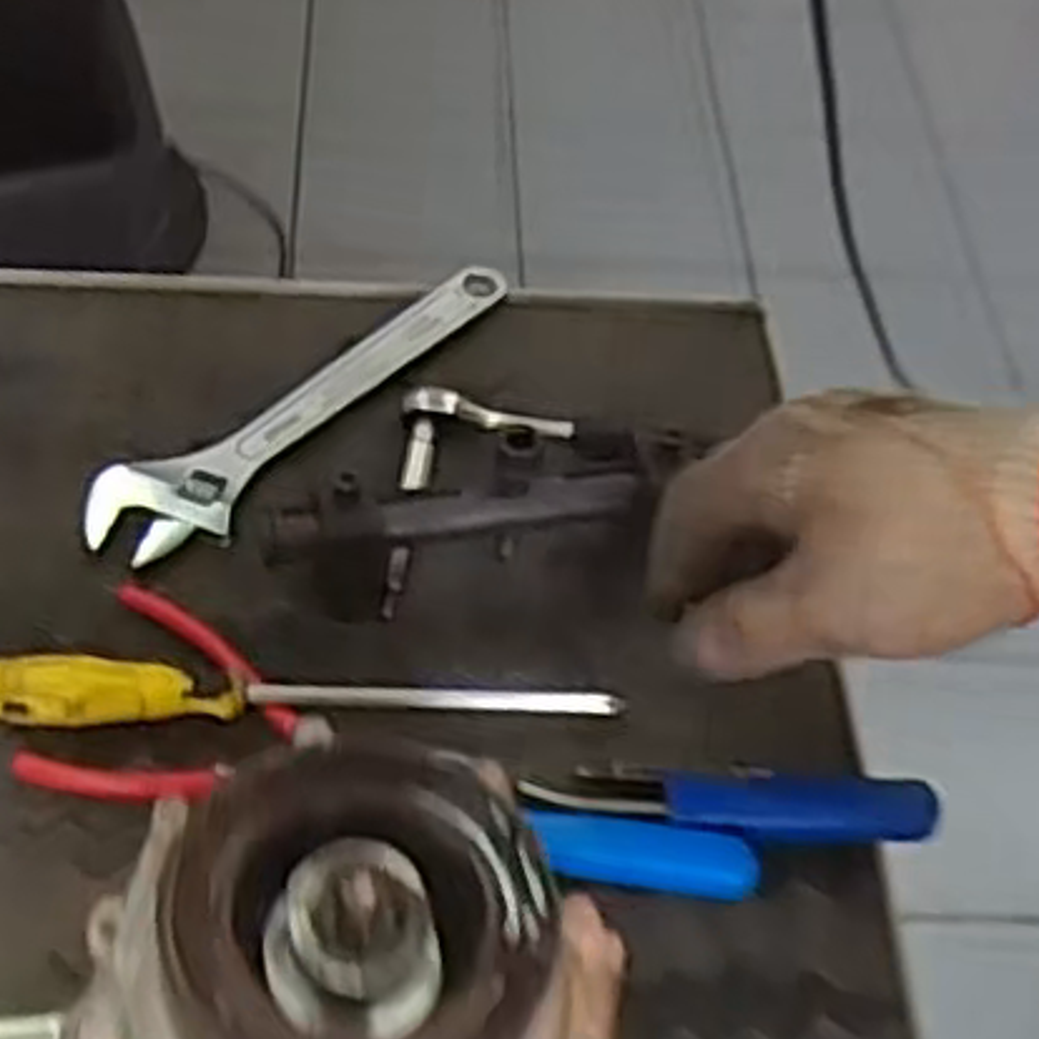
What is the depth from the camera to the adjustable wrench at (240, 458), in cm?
71.7
